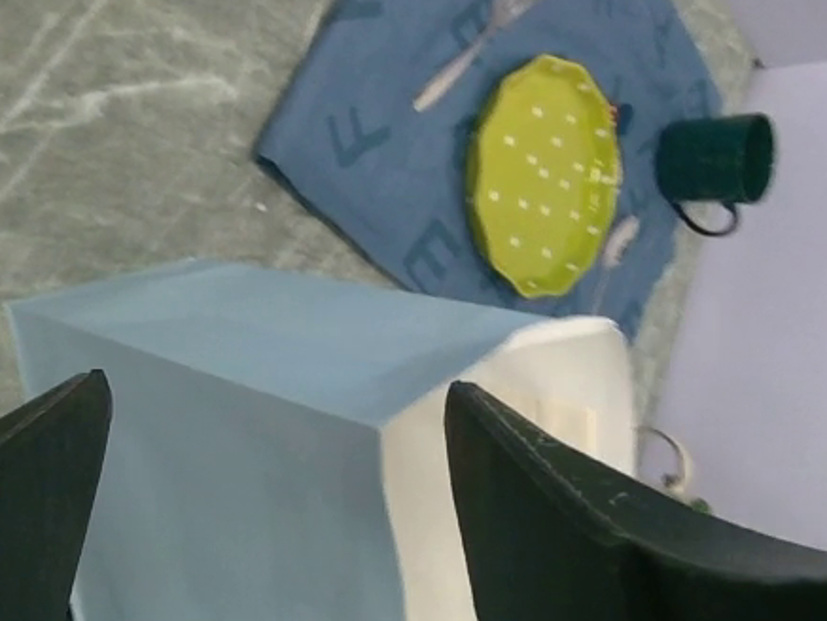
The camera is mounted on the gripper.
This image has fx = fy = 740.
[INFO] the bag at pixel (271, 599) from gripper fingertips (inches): 4
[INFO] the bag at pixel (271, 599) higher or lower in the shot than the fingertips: lower
